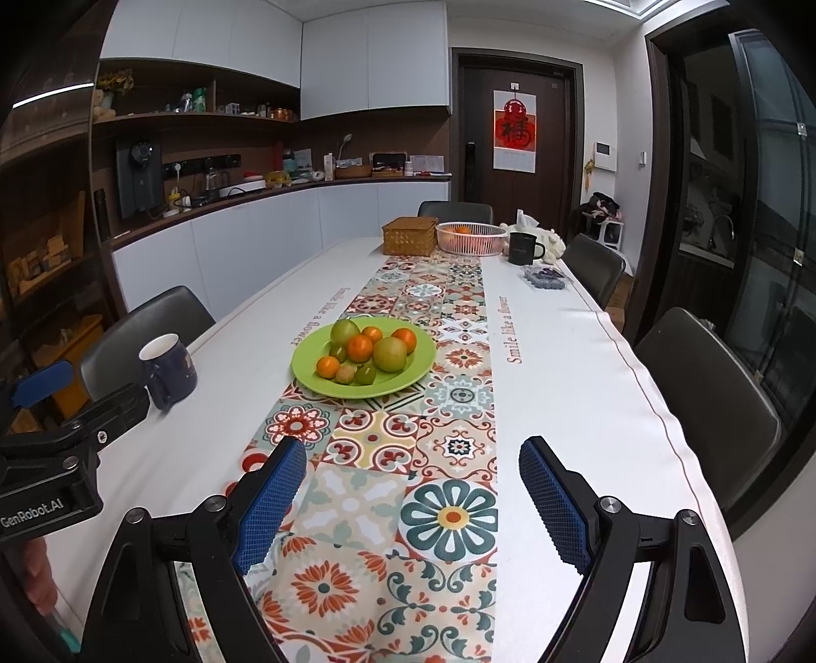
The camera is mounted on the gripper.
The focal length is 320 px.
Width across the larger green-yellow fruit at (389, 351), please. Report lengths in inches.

1.9 inches

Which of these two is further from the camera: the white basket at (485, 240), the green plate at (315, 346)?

the white basket

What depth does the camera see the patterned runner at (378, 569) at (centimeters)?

22.4 centimeters

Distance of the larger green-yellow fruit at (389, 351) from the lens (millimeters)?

443 millimeters

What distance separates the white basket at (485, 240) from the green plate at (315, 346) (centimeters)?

71.5 centimeters

